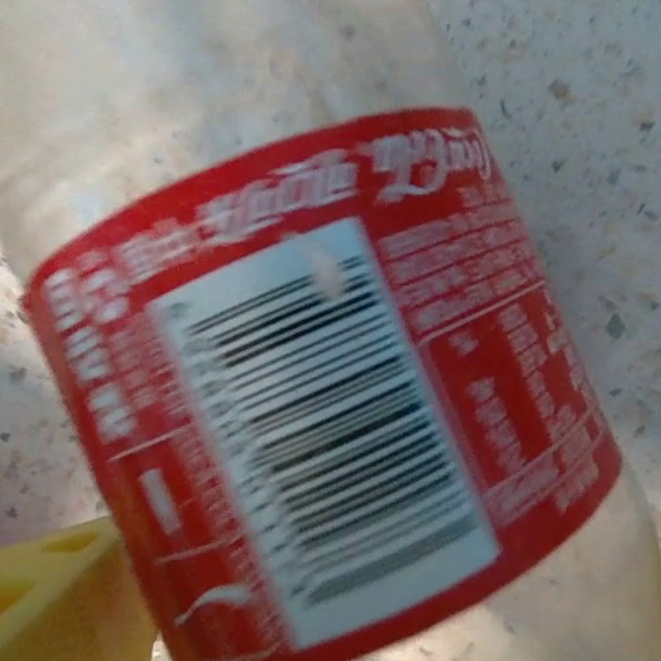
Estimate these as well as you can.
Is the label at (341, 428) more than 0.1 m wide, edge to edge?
No.
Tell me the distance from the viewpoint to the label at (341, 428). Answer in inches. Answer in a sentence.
The label at (341, 428) is at a depth of 2.2 in.
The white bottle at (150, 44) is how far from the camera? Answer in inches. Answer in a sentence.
Seen from the camera, the white bottle at (150, 44) lies at a depth of 2.4 in.
